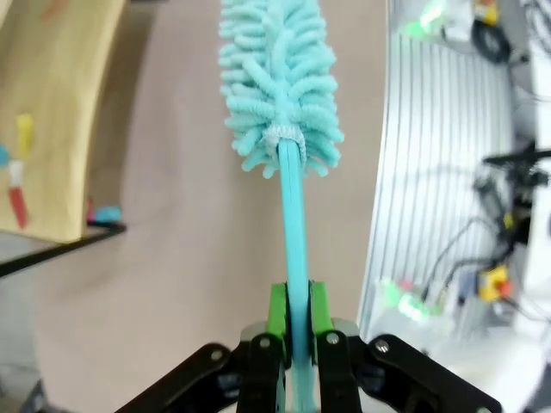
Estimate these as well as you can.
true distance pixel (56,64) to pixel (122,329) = 0.416 m
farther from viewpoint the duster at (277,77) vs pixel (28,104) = pixel (28,104)
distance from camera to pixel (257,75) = 0.134 m
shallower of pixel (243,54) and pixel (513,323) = pixel (243,54)
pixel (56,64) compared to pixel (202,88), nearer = pixel (56,64)
